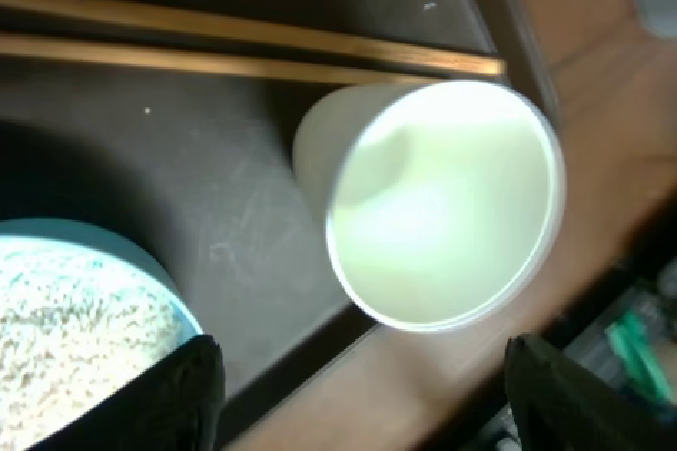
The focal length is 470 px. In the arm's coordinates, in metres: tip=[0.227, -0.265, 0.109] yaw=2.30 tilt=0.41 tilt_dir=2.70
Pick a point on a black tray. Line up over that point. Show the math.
Black tray: at (146, 151)
Spot straight below the gripper: (257, 196)
Gap right in the picture: about -0.041 m
Gap up in the picture: about 0.023 m
Picture right, in the arm's axes = (cos(yaw), sin(yaw)) = (cos(2.30), sin(2.30)) = (-0.666, 0.746)
Picture up, in the arm's axes = (-sin(yaw), cos(yaw)) = (-0.746, -0.666)
Move = gap right * picture right + gap up * picture up = -0.041 * (-0.666, 0.746) + 0.023 * (-0.746, -0.666) = (0.010, -0.046) m
Target = tip + move = (0.227, -0.265) + (0.010, -0.046) = (0.237, -0.311) m
Distance to move = sqrt(0.010^2 + (-0.046)^2) = 0.047 m
Lined up before moving (within 0.02 m)? 0.047 >= 0.02, so no
